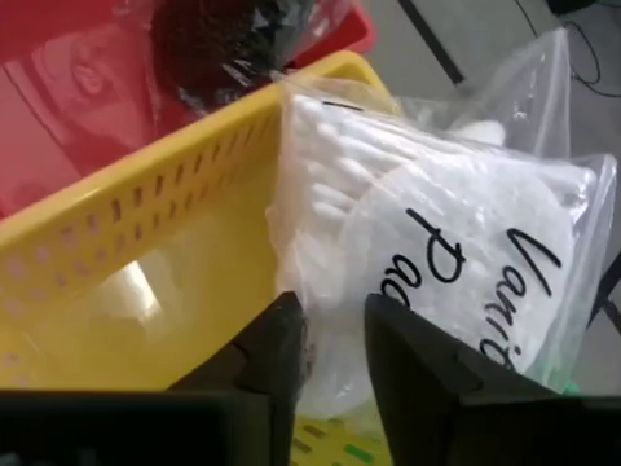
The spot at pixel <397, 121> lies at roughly 0.115 m from the camera.
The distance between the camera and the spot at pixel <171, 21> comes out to 0.153 m.
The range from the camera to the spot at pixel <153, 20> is 0.165 m.
